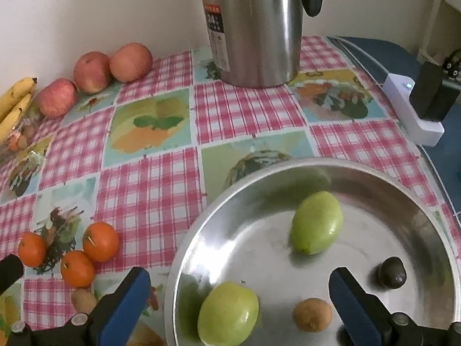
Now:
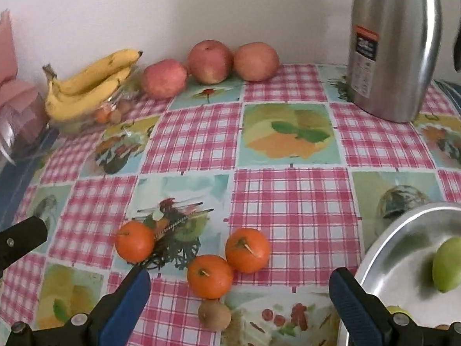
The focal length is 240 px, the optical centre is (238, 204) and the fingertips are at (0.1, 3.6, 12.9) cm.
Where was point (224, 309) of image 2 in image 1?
[88, 295]
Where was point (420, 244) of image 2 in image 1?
[276, 208]
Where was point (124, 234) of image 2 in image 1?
[21, 245]
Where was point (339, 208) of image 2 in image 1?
[185, 188]
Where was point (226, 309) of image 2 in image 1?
[91, 295]
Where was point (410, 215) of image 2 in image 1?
[247, 181]
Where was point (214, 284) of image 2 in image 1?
[74, 274]
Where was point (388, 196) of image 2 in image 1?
[240, 165]
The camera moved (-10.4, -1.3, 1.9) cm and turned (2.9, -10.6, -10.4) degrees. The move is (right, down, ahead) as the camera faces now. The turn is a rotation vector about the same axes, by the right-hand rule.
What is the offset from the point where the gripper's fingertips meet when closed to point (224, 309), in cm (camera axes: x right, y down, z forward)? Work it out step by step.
In image 1: (88, 295)
Lens distortion: too large to triangulate
Depth ≈ 17.0 cm
Right of the camera ≈ -1.0 cm
Down from the camera ≈ 8.0 cm
Offset = (right, down, depth) − fingertips = (-1.0, 8.0, 17.0) − (0.1, 3.6, 12.9) = (-1.1, 4.4, 4.1) cm
Between the fingers? no
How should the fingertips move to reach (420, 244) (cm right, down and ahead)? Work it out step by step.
In image 1: (276, 208)
Lens distortion: too large to triangulate
Depth ≈ 17.4 cm
Right of the camera ≈ 17.1 cm
Down from the camera ≈ 3.7 cm
Offset = (right, down, depth) − fingertips = (17.1, 3.7, 17.4) − (0.1, 3.6, 12.9) = (17.0, 0.1, 4.5) cm
Between the fingers? no
